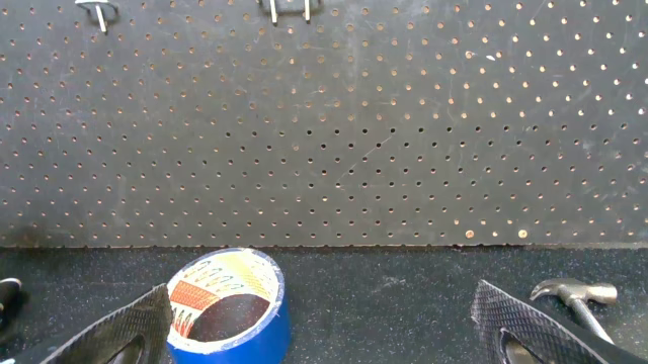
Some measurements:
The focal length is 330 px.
1. Exchanging the hammer seen at 574,292 with the blue tape roll seen at 259,345, does the hammer seen at 574,292 travel toward the image's left or right side? Answer in JSON.
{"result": "left"}
2. With col = 1 - int(2 * x / width), which index would the hammer seen at 574,292 get, column 0 or column 1? Answer in JSON.
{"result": "column 0"}
